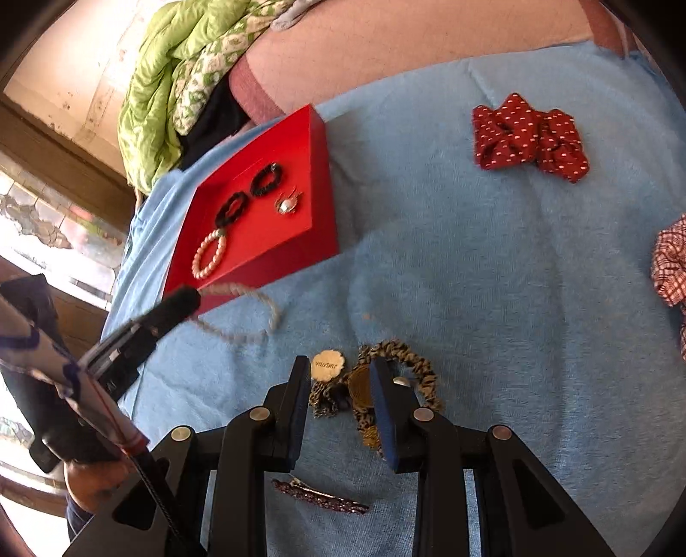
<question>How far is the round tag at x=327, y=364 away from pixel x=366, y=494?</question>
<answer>Going straight from the round tag at x=327, y=364 to pixel x=366, y=494 covers 85 mm.</answer>
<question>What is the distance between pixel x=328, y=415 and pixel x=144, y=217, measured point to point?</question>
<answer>distance from pixel x=328, y=415 to pixel x=144, y=217 is roughly 761 mm</answer>
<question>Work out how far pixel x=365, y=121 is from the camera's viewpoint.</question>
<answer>The depth of pixel x=365, y=121 is 256 mm.</answer>
